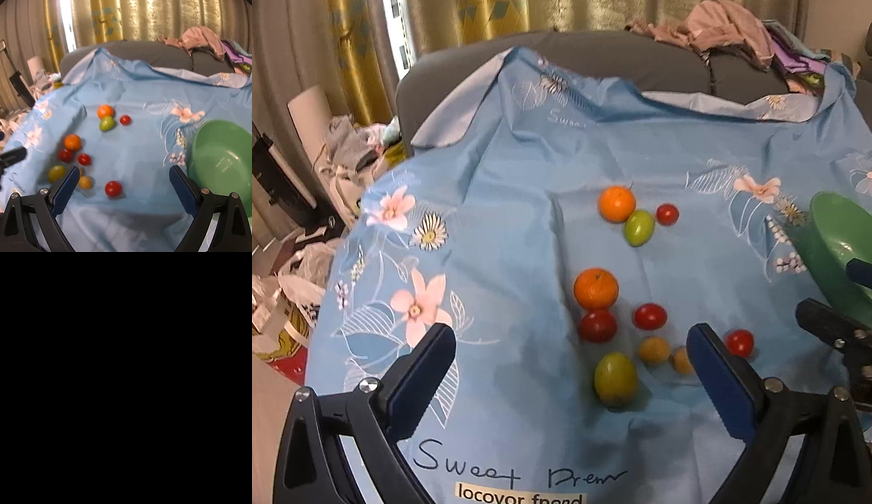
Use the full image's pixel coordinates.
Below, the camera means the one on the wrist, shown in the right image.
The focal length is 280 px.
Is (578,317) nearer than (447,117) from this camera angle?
Yes

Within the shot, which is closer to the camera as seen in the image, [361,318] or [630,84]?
[361,318]

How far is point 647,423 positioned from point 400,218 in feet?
1.302

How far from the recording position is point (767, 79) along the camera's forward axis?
1.580 ft

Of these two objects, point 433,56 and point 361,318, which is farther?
point 433,56

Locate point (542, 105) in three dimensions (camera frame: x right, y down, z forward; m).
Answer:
(-0.044, -0.300, 0.516)

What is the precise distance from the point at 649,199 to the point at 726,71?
50.6 centimetres

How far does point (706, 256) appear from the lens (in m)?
0.292

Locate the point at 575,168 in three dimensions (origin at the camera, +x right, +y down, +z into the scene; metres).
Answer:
(0.019, -0.114, 0.370)

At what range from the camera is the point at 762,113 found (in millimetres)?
492

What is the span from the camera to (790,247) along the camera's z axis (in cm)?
24.5

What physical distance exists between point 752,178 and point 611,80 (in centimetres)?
32.9

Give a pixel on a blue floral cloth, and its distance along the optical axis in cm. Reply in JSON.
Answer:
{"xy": [502, 268], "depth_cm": 29.6}

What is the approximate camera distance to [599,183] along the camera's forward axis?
1.132 ft

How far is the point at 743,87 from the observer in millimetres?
499

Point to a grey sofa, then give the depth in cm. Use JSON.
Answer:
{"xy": [619, 59], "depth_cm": 49.4}

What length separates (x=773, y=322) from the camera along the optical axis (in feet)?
0.726

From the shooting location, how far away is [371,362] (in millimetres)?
222

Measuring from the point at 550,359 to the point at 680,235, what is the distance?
0.703 ft
